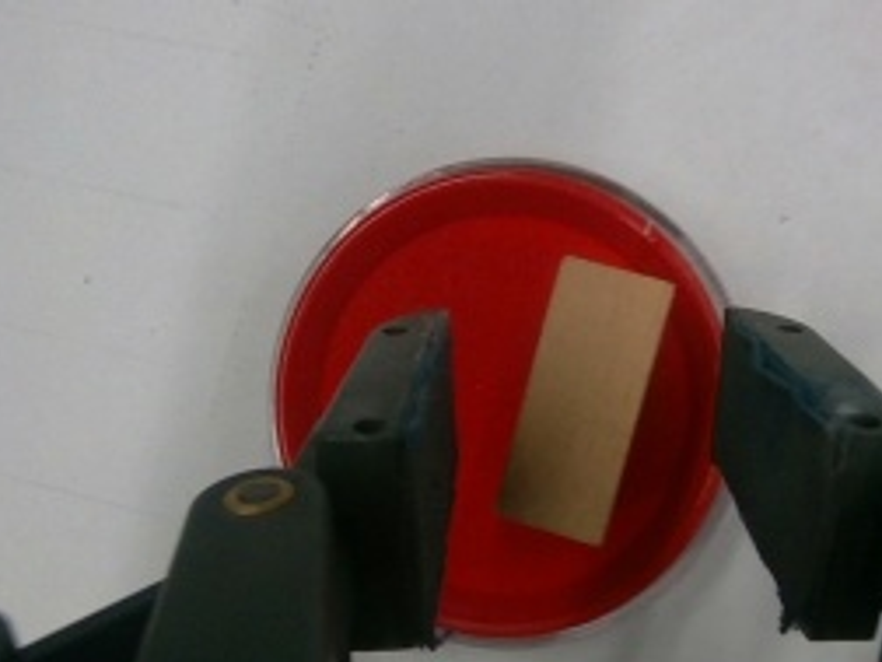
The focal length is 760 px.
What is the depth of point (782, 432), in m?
0.082
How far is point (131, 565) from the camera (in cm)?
14.9
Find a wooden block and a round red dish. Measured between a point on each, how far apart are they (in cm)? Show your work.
Wooden block: pixel (610, 302), depth ≈ 9.8 cm
Round red dish: pixel (456, 246), depth ≈ 12.5 cm
Gap in the image plane ≈ 2.7 cm
Depth gap = 12.5 − 9.8 = 2.7 cm
Total distance = √(gap in the image plane² + depth gap²) = √(2.7² + 2.7²) = 3.8 cm
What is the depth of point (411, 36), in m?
0.138
